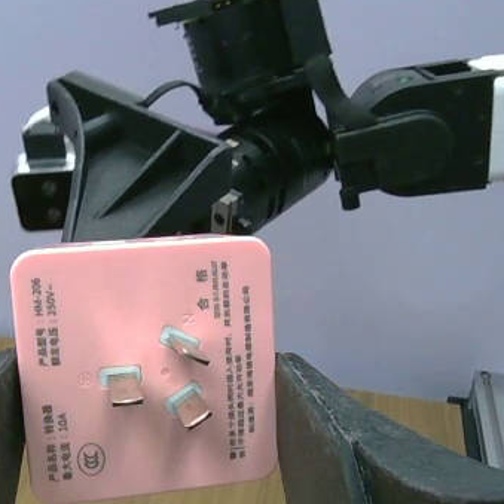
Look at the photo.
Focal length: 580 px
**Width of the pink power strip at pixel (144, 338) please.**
My estimate is 5.9 centimeters.

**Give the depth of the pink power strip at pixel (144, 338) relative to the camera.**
It's about 13.5 centimeters away.

